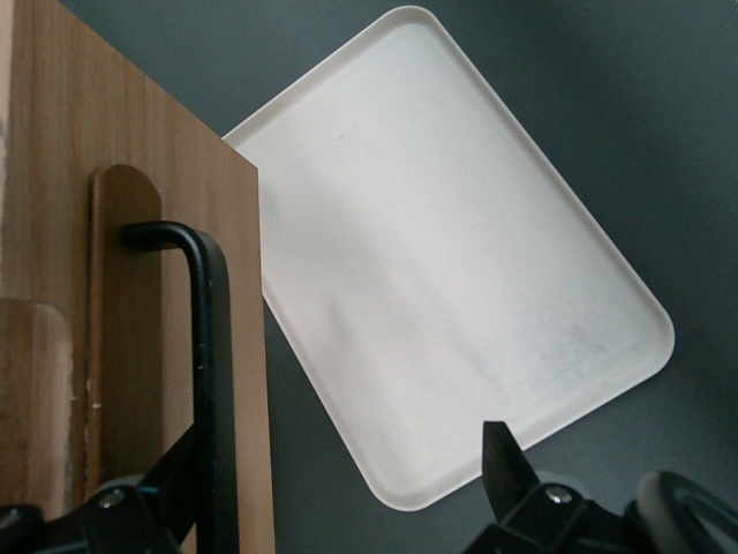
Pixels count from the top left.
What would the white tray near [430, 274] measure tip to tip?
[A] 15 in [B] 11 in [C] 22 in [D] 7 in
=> A
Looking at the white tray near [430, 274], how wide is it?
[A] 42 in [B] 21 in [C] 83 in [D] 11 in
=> D
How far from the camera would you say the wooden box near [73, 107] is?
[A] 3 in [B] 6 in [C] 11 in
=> B
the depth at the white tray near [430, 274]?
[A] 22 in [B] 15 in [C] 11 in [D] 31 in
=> B
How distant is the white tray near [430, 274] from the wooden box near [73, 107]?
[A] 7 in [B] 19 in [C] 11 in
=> C
